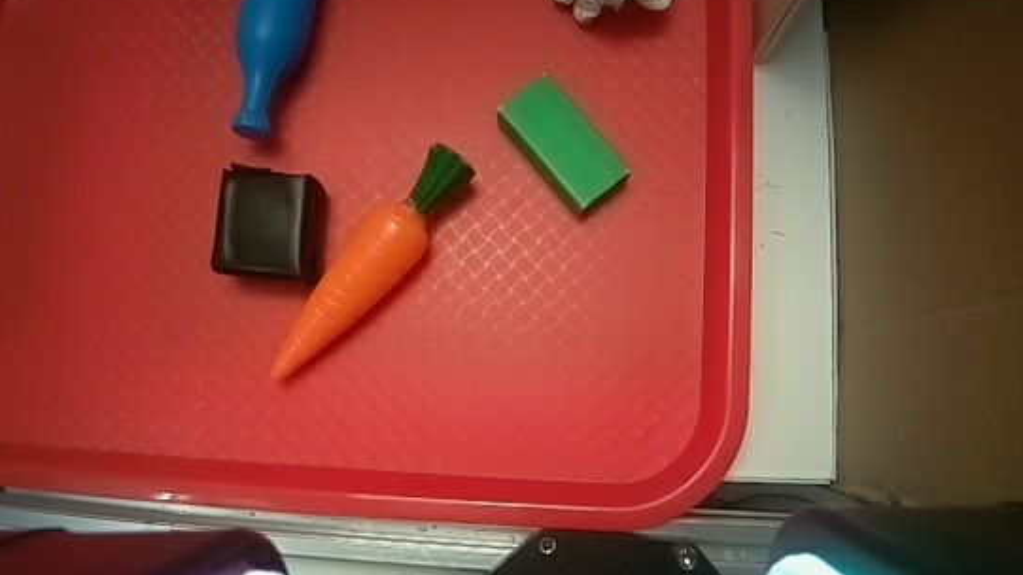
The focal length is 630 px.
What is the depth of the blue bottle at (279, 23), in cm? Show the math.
Physical size ≈ 3.3 cm
Opposite edges: (239, 14), (311, 31)
Apparent size = √((311 − 239)² + (31 − 14)²) = 74 px
Depth = focal length × physical size ÷ apparent size = 630 × 3.3 ÷ 74 = 28.1 cm
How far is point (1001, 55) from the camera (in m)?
0.194
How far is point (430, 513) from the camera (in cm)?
28.0
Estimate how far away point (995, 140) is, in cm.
19.9
